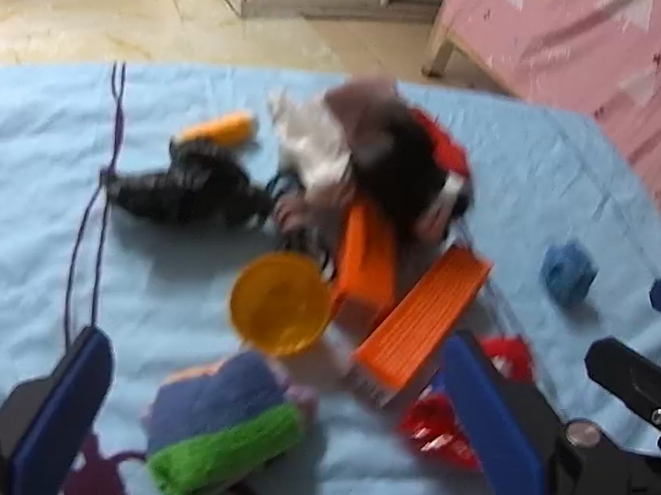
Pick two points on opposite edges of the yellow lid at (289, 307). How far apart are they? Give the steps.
Physical size ≈ 4.2 cm
Edges: (235, 280), (327, 326)
Size in the image = √((327 - 235)² + (326 - 280)²) = 103 px
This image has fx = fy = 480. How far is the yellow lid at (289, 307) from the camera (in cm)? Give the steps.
Depth = focal length · physical size / size in the image = 480 · 4.2 / 103 = 19.6 cm
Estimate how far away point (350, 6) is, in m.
2.253
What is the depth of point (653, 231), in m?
0.309
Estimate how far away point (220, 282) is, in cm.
22.2
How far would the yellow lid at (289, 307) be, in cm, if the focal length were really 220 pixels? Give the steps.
Depth = focal length · physical size / size in the image = 220 · 4.2 / 103 = 9.0 cm
